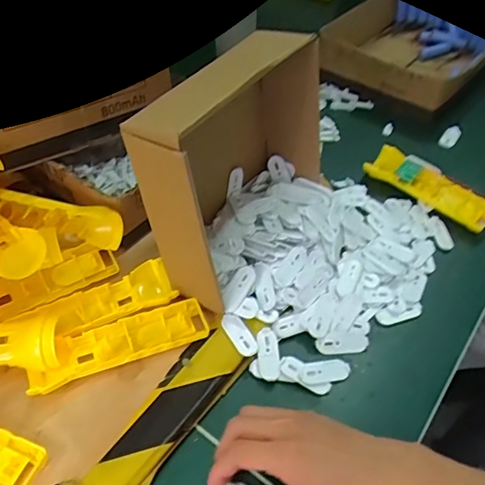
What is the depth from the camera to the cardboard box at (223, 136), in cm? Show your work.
Edges: (221, 55), (220, 313)
Real span parallel to the image plane ≈ 25.1 cm
Span in pixels = √((221 - 220)² + (313 - 55)²) = 258 px
Focal length ≈ 490 px
Distance = focal length · real span / span in pixels = 490 · 25.1 / 258 = 47.7 cm
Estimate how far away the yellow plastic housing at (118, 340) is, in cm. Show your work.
Edges: (28, 377), (205, 315)
Real span parallel to the image plane ≈ 17.0 cm
Span in pixels = √((205 - 28)² + (377 - 315)²) = 188 px
Distance = focal length · real span / span in pixels = 490 · 17.0 / 188 = 44.3 cm
